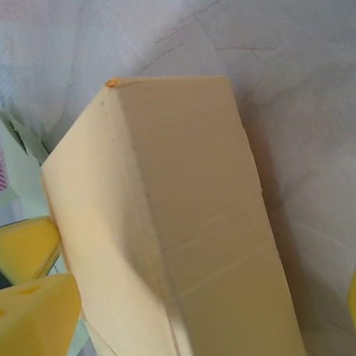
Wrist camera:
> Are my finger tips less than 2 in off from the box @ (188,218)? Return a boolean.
True
